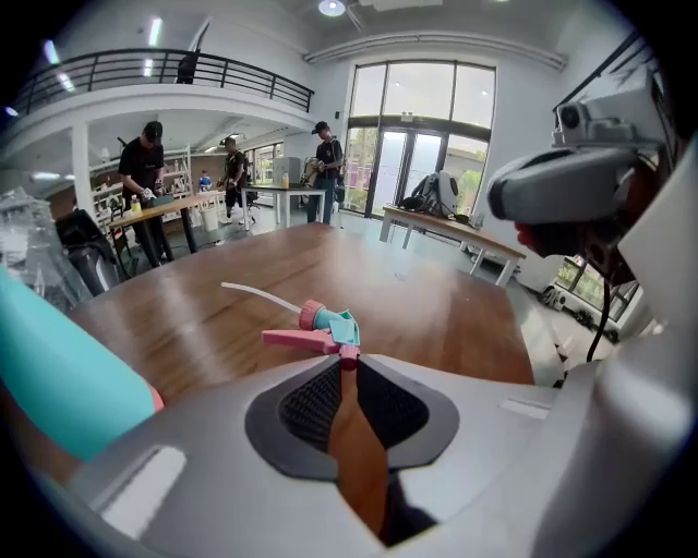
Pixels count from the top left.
What depth would a depth sensor at the camera report for the spot at pixel x=432, y=129?
[A] 1.41 m
[B] 2.65 m
[C] 0.75 m
Answer:
[B] 2.65 m
Distance from camera to the spot at pixel x=291, y=296: does it exceed 0.1 m?
[A] Yes
[B] No
Answer:
[A] Yes
Tell me: the spot at pixel x=348, y=291 or the spot at pixel x=364, y=142, which is nearer the camera?
[A] the spot at pixel x=348, y=291
[B] the spot at pixel x=364, y=142
Answer:
[A] the spot at pixel x=348, y=291
If I'm looking through this camera, how far away is the spot at pixel x=437, y=145?
[A] 2.80 m
[B] 1.57 m
Answer:
[A] 2.80 m
